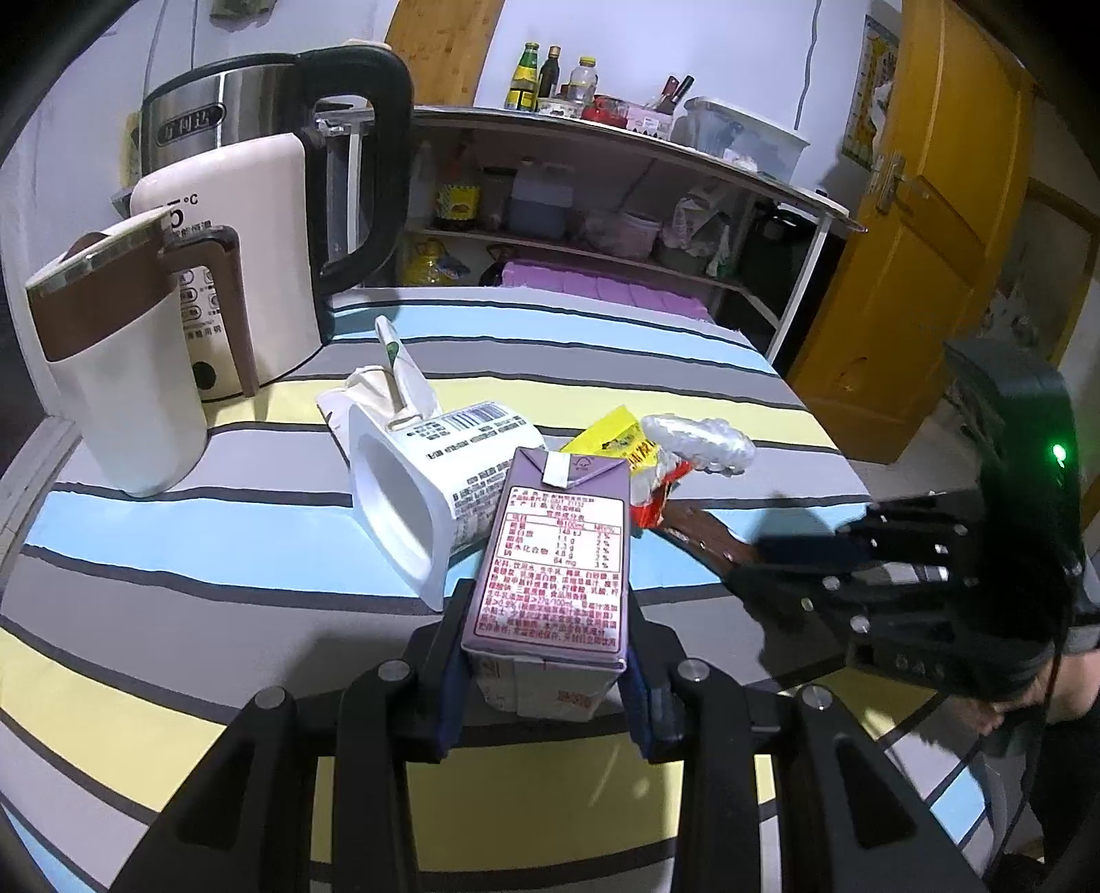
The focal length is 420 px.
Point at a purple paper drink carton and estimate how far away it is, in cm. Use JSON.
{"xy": [544, 637], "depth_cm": 8.8}
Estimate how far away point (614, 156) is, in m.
0.93
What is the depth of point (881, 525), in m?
0.15
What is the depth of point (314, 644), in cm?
12.9
